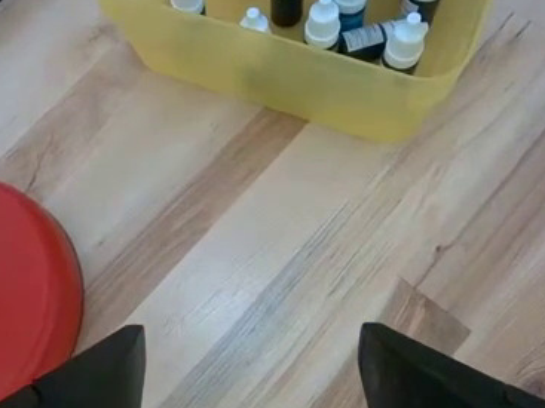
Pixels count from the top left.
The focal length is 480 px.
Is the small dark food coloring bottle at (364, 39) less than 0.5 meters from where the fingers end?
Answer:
yes
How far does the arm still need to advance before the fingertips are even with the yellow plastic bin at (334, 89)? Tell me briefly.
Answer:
The yellow plastic bin at (334, 89) is 0.143 meters ahead.
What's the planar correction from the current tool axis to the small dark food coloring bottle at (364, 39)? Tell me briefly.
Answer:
The gripper should go 0.071 meters right and 0.081 meters up.
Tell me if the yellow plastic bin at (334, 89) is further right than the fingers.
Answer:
yes
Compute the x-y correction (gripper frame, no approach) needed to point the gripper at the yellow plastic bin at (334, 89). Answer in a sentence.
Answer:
It's 0.048 meters right and 0.055 meters up in the gripper's frame.
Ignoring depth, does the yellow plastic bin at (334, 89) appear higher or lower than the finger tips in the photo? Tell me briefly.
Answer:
In the photo, the yellow plastic bin at (334, 89) appears higher than the finger tips.
